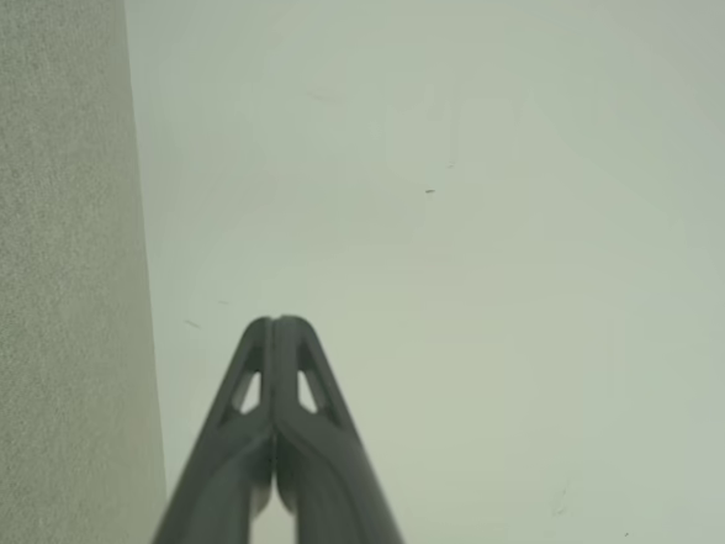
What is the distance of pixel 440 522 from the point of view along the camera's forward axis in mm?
791

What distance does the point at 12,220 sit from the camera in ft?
0.59

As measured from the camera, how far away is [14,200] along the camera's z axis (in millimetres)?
178

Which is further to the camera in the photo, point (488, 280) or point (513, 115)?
point (488, 280)

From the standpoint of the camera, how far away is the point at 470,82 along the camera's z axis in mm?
535

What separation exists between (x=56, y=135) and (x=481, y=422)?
1.989 feet

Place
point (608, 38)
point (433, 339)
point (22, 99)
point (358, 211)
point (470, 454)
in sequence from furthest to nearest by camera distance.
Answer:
point (470, 454)
point (433, 339)
point (358, 211)
point (608, 38)
point (22, 99)

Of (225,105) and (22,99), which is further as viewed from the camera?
(225,105)

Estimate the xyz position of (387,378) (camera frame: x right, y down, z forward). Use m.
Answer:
(0.026, 0.120, 0.688)

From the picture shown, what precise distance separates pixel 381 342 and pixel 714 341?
33.1 centimetres

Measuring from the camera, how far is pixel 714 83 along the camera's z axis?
0.54 m

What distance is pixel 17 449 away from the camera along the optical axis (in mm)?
199

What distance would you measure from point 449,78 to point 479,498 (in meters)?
0.51

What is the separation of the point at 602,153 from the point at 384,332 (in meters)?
0.27

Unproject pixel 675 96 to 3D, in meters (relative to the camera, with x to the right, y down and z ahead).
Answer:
(0.259, -0.147, 0.545)

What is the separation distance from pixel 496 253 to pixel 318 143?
0.21m

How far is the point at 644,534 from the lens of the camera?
2.616 feet

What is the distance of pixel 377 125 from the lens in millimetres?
548

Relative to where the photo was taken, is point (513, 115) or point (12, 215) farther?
point (513, 115)

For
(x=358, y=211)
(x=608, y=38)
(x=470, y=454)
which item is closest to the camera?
(x=608, y=38)

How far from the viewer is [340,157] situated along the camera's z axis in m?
0.56

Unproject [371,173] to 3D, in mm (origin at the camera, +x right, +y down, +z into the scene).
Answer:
(7, -92, 571)

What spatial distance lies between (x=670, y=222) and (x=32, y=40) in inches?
22.42
